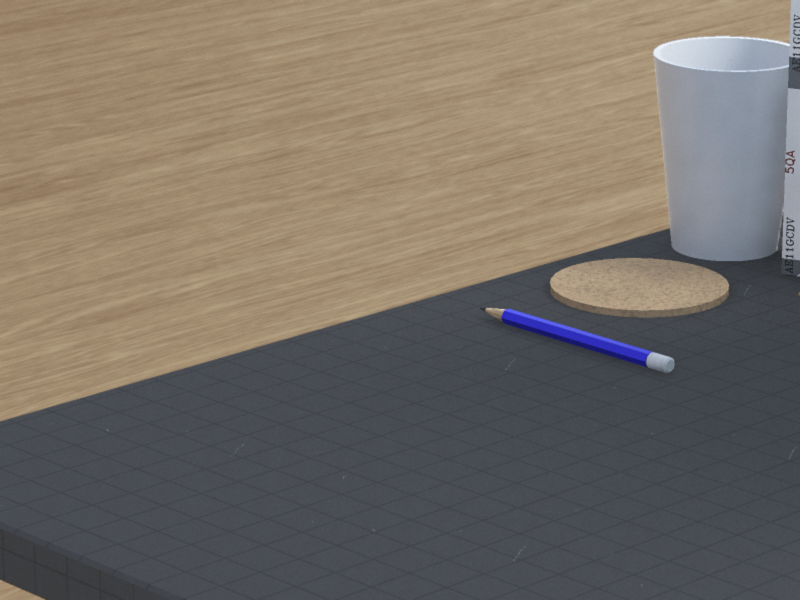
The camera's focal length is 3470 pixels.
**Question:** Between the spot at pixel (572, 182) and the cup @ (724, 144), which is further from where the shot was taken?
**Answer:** The spot at pixel (572, 182).

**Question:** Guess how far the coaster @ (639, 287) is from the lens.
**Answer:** Approximately 1.90 m.

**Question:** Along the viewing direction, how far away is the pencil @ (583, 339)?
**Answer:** Approximately 1.80 m.

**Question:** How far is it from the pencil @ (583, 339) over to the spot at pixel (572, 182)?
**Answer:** Approximately 3.70 m.

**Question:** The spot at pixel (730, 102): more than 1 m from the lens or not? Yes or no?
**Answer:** Yes.

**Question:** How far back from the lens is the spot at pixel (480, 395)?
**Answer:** Approximately 1.73 m.

